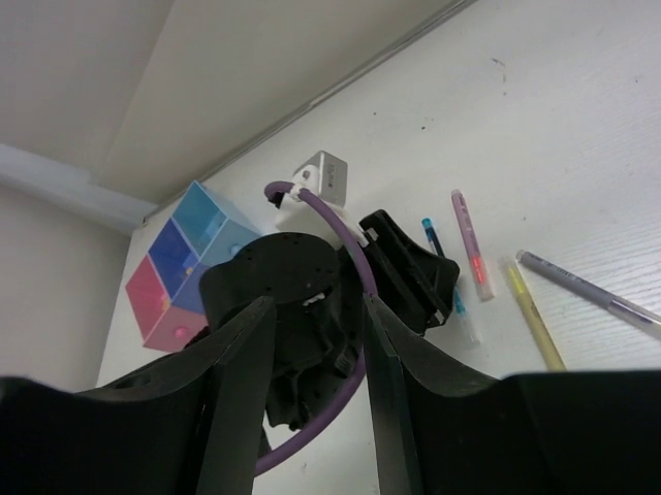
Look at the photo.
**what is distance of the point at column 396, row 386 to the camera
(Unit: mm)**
71 mm.

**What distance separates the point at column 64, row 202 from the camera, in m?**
0.920 m.

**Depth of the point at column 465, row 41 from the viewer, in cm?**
50.5 cm.

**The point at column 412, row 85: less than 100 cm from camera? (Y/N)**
Y.

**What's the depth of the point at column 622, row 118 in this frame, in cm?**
34.7 cm.

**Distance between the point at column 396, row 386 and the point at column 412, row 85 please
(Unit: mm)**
530 mm.

